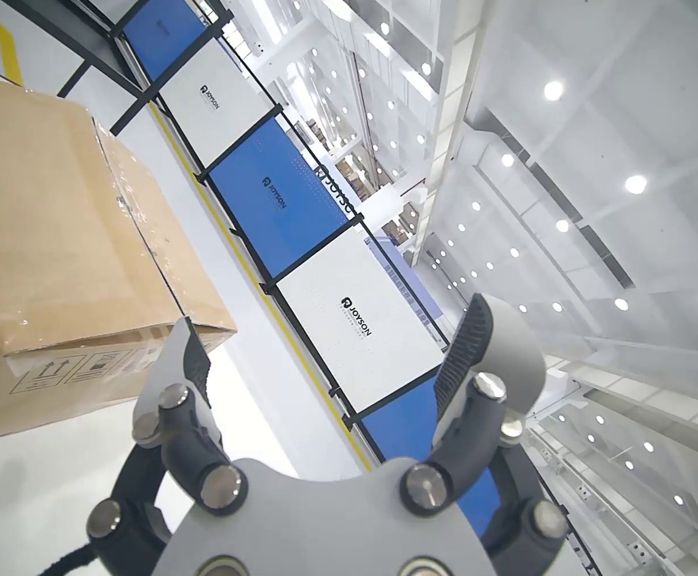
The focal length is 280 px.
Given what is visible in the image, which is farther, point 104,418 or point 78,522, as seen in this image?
point 104,418

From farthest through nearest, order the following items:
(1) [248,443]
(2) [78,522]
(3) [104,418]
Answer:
(1) [248,443] > (3) [104,418] > (2) [78,522]

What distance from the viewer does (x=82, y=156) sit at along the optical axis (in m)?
0.26

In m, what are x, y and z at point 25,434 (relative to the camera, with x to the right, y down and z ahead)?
(-0.315, 0.143, 0.225)

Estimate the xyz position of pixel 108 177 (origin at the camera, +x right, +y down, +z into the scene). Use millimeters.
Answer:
(-268, -121, 279)

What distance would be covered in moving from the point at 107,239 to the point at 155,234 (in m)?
0.07

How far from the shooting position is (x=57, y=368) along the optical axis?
0.18 metres

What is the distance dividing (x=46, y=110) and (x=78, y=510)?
0.41 meters

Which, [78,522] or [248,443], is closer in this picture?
[78,522]

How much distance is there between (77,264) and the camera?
203 mm

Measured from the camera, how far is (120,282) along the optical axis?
0.23 m

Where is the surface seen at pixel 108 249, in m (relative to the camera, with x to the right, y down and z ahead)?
(-0.221, -0.033, 0.232)

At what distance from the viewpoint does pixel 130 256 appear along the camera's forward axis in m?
0.25

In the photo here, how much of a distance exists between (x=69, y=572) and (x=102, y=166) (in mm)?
395

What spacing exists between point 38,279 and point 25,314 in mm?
32

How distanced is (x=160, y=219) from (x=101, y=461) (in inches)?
11.30

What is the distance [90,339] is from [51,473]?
17.6 cm

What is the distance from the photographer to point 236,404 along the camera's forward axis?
0.50m

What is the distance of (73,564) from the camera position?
19.8cm

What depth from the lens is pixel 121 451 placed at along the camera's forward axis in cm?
29.4

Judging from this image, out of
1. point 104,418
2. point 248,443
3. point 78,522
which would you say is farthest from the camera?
point 248,443

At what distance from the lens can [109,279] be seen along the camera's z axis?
21.9 centimetres
